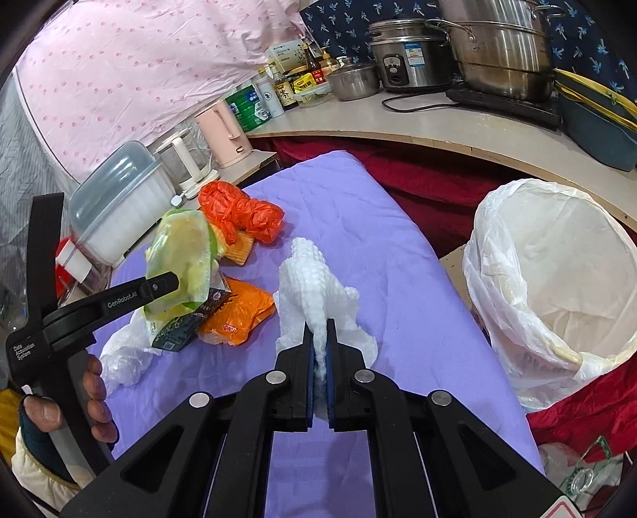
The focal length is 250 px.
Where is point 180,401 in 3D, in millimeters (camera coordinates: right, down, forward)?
(-159, 151, 216)

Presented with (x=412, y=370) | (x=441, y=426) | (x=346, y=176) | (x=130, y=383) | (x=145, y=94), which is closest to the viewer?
(x=441, y=426)

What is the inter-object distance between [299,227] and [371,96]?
650 mm

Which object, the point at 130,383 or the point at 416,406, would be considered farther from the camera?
the point at 130,383

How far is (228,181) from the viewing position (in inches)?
27.36

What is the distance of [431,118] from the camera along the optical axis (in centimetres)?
40.7

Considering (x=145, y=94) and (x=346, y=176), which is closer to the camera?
(x=346, y=176)

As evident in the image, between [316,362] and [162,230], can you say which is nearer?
[316,362]

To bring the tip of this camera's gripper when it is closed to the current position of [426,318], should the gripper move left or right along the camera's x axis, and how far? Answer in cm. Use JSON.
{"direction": "right", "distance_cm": 9.6}

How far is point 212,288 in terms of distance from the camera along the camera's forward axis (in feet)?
0.796

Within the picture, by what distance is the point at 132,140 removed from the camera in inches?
22.83

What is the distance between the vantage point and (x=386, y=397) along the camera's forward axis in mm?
67

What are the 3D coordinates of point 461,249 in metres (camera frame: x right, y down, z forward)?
(0.332, -0.044, 0.512)

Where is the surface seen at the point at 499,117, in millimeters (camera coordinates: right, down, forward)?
(383, -320, 344)

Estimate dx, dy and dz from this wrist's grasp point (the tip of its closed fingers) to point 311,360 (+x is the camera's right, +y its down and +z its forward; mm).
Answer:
(-4, 0, -38)

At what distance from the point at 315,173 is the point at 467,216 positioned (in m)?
0.336

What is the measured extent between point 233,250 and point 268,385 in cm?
28.0

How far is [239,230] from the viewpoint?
343 mm

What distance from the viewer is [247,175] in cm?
69.8

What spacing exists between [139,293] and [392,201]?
31.7 cm

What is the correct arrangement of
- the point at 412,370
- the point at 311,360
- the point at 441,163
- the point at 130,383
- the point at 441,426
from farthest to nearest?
the point at 441,163 > the point at 130,383 > the point at 412,370 > the point at 311,360 > the point at 441,426

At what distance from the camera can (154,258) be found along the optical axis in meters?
0.190

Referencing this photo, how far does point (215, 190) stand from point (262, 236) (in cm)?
11.9

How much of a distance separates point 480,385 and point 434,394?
0.445 feet

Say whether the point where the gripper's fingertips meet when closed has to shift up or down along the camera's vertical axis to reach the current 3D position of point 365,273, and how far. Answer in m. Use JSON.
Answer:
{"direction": "up", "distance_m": 0.030}

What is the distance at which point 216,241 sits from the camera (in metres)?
0.233

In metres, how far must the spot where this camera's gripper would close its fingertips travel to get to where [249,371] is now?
0.136
